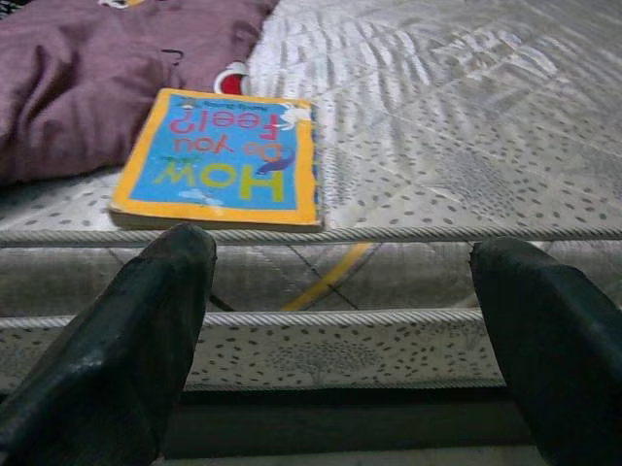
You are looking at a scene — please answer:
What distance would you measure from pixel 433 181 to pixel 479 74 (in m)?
0.297

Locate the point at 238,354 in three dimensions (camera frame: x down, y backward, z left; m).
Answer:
(0.114, -0.360, 0.067)

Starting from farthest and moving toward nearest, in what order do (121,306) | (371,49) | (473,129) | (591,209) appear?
1. (371,49)
2. (473,129)
3. (591,209)
4. (121,306)

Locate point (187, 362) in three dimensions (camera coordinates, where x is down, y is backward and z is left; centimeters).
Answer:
(2.8, -8.2, 2.6)

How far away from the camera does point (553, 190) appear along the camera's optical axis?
372 mm

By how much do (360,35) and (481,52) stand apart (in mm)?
202

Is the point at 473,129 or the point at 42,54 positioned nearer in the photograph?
the point at 42,54

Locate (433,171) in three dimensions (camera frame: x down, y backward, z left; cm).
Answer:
(-5.7, -38.8, -11.9)

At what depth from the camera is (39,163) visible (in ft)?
1.069

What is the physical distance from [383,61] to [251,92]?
0.219 meters

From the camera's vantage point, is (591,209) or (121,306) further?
(591,209)

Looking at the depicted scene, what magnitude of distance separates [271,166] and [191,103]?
0.422ft

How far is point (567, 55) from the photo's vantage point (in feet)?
2.119

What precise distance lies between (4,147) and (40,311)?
0.425 feet

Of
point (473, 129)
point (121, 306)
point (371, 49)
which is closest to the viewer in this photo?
point (121, 306)

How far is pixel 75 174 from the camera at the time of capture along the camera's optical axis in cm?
35.2

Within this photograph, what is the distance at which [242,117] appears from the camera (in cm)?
40.3

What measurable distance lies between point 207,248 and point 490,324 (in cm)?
7.0

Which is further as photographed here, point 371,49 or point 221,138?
point 371,49

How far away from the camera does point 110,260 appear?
0.983ft

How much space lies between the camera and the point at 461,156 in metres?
0.410

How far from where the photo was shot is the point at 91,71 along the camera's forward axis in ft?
1.205

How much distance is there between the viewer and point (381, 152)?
41.1cm
